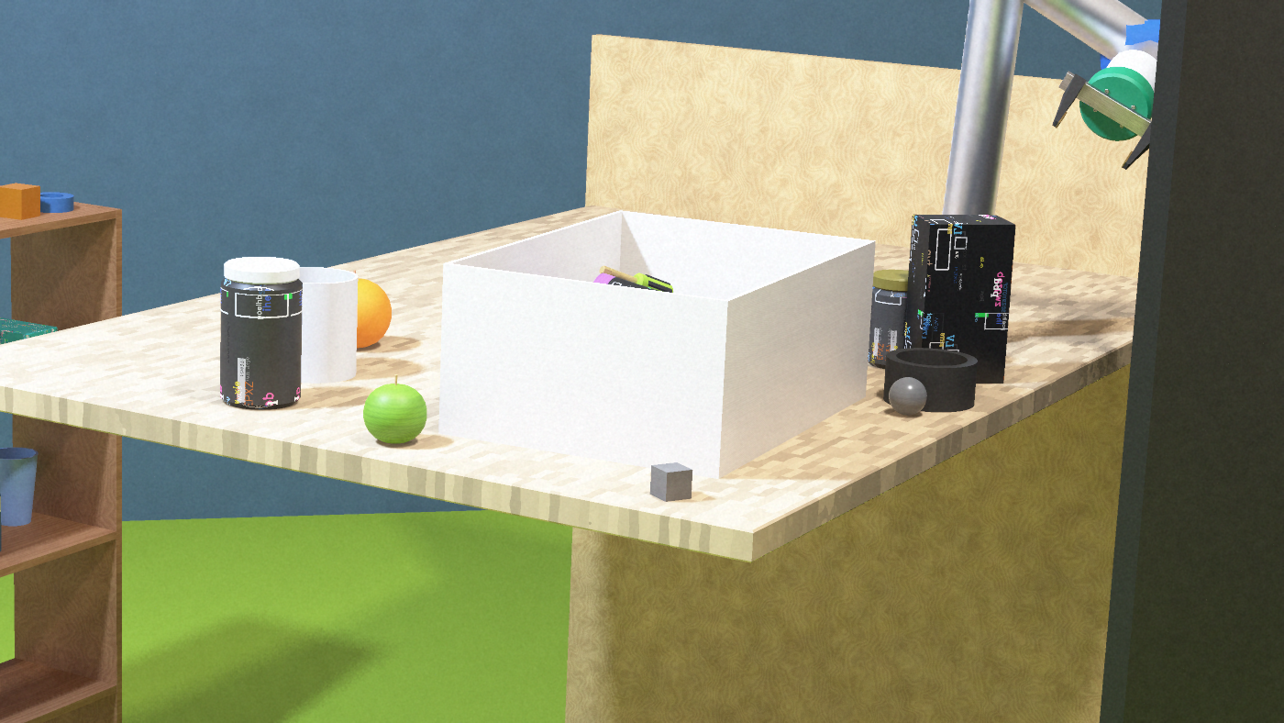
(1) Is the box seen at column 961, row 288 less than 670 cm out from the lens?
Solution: Yes
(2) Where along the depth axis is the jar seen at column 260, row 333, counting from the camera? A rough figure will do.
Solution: 259 cm
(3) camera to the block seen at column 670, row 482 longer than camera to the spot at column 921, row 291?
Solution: No
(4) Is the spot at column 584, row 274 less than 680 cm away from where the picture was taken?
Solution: Yes
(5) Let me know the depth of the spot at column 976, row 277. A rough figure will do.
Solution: 284 cm
